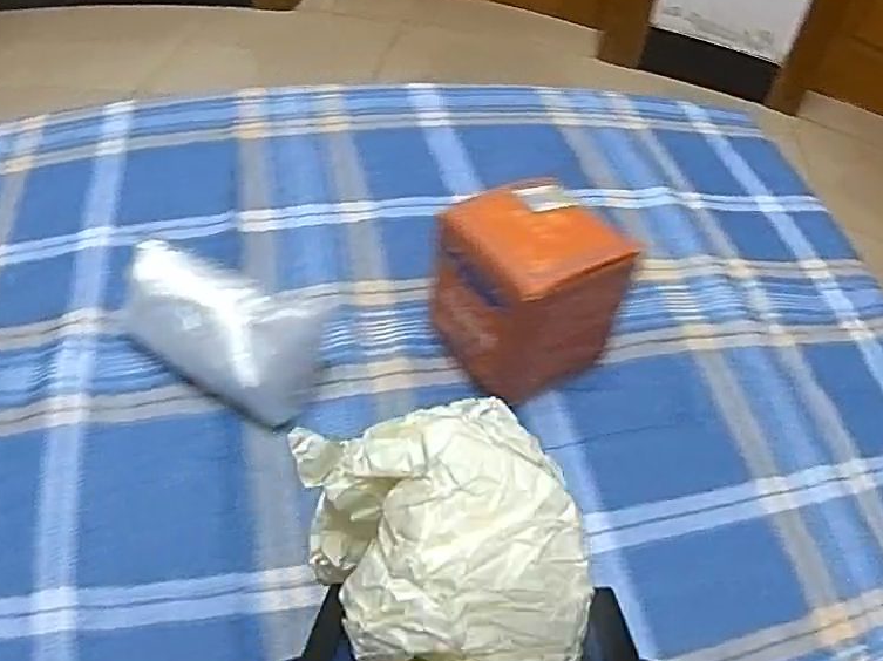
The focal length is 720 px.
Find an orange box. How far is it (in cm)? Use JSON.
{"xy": [531, 272], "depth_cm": 19.0}
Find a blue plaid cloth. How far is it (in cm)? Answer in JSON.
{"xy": [29, 553], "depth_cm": 17.3}
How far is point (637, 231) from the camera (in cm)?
29.1
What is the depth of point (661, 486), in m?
0.217
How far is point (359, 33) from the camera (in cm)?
152.7
